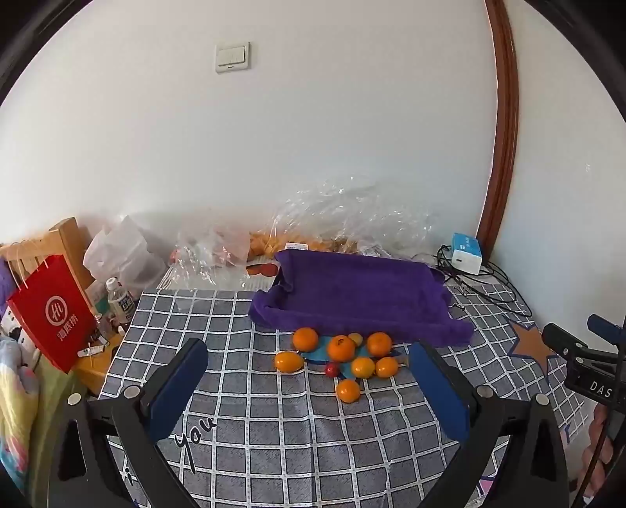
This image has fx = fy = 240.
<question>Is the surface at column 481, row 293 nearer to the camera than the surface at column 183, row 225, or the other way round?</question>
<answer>Going with the surface at column 481, row 293.</answer>
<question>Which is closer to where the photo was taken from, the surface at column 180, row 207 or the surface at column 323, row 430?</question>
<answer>The surface at column 323, row 430 is the nearer one.</answer>
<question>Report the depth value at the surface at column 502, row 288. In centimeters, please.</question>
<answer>50.1 cm.</answer>
